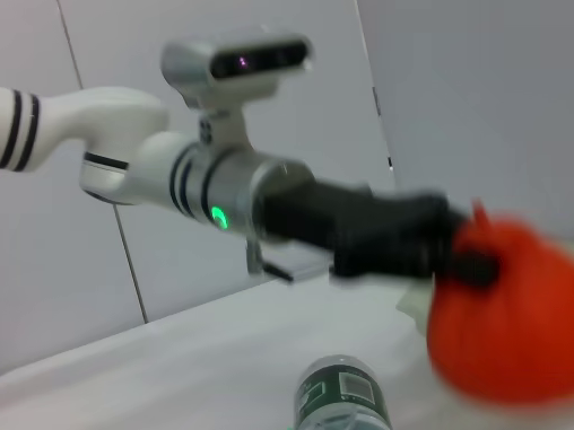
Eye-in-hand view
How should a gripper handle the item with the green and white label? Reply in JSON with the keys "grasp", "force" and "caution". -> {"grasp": "close the fingers around the sides of the body", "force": "gentle to moderate", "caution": "avoid squeezing hard enough to dent it, and keep clear of the other arm"}
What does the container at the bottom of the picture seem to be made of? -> Clear plastic, with a printed label
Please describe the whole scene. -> A white robot arm with black bands and a camera mounted on it reaches in from the left, its black gripper holding a blurry red-orange object. Below it, a bottle with a green and white label is on a white surface. Plain light grey panels with dark seams form the background.
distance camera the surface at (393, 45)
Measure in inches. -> 36.3 inches
